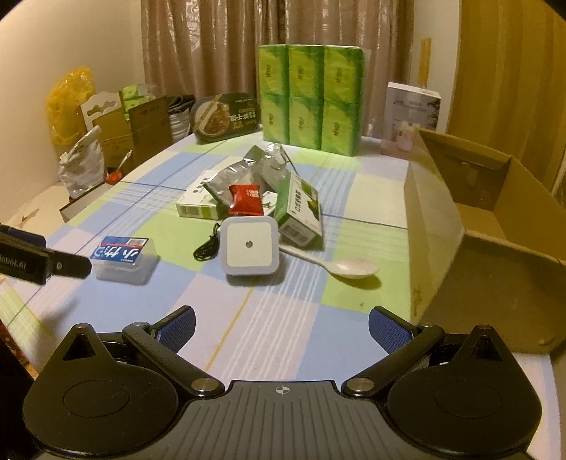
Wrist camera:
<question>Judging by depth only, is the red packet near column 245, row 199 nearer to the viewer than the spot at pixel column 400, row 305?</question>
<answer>No.</answer>
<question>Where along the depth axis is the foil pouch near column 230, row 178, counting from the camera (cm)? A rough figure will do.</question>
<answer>Roughly 38 cm.</answer>
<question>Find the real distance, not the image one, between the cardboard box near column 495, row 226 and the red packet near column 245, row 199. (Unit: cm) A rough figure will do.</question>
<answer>It comes to 45 cm.</answer>
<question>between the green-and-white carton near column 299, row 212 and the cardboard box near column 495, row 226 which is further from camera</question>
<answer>That's the cardboard box.</answer>
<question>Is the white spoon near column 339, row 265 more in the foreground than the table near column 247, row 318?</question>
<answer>No.</answer>
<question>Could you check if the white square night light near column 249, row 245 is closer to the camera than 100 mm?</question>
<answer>No.</answer>
